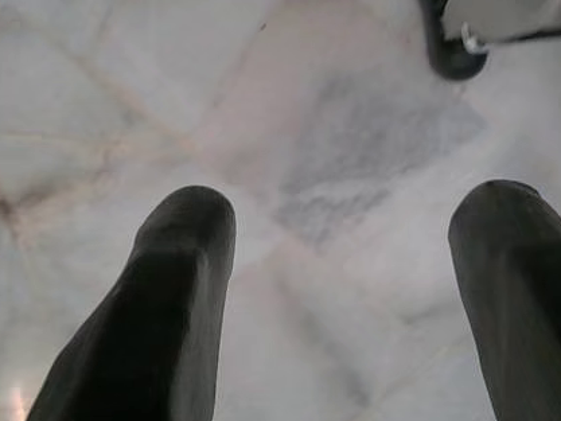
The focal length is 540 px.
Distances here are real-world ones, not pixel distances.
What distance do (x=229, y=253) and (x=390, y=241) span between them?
1.793 feet

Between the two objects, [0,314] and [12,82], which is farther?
[0,314]

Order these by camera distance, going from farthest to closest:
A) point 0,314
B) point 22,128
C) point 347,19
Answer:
point 0,314 → point 22,128 → point 347,19

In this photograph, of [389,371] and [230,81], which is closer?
[230,81]

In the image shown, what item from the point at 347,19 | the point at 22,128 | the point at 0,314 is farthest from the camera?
the point at 0,314

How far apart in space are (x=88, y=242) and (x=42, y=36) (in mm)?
246

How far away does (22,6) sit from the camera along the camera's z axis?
1.930ft

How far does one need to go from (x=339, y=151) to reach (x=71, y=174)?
317 millimetres

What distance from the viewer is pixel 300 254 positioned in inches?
25.47

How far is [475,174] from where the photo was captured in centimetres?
59.2

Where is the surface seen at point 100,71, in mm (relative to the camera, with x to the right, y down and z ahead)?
(-199, -153, 602)

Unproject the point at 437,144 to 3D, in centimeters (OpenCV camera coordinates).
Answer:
(17.3, -7.2, 58.6)

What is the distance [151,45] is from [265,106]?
14.0cm

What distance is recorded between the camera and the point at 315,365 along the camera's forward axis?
0.699 metres

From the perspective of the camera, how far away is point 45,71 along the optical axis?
2.003ft

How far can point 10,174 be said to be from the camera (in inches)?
26.00

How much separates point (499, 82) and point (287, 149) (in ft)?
0.778

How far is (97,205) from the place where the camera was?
66.0cm

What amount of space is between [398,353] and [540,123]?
0.322 metres

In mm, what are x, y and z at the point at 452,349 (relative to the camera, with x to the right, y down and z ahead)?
(214, 172, 668)

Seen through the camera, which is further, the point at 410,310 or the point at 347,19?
the point at 410,310

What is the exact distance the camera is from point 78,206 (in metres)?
0.664

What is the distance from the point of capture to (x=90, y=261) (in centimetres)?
68.9
